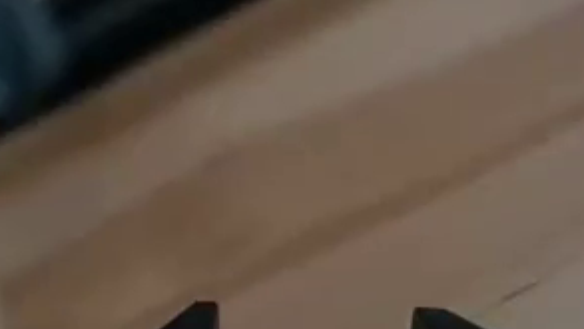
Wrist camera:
Question: Checking: how far is the spot at pixel (497, 186) from my camera right now (centimetres)? Format: JSON
Answer: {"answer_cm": 14.7}

Question: Tell me the distance between the spot at pixel (319, 300) and the spot at pixel (18, 262). [centimetres] Format: JSON
Answer: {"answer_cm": 7.8}

Question: So how far away from us is the spot at pixel (319, 300) in this picture (centimetres)? Format: JSON
Answer: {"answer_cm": 14.6}

Question: If I'm looking through this camera, how far away is the spot at pixel (108, 108) (centimetres)? Format: JSON
Answer: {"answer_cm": 16.9}

Question: Tell me how far into the scene the spot at pixel (28, 166) sits, measured from the camera. [centimetres] Format: JSON
Answer: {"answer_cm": 16.8}

Question: Along the viewing direction, how far away is the spot at pixel (180, 166) (centimetres)? Format: JSON
Answer: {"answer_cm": 16.2}

